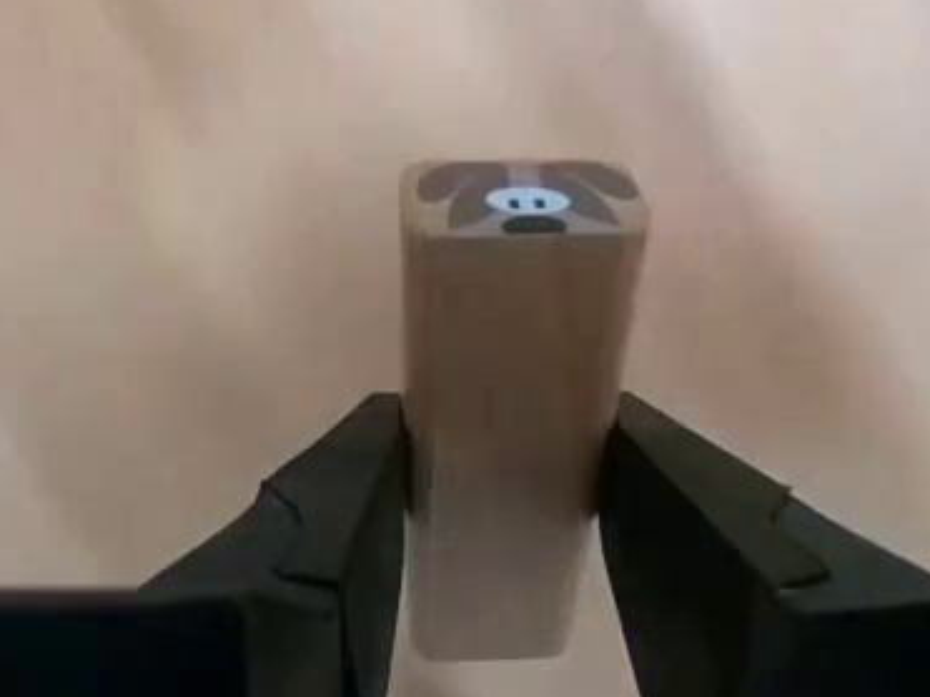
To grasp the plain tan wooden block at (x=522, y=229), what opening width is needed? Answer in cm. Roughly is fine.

~2 cm

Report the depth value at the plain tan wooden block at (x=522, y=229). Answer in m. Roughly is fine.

~0.08 m

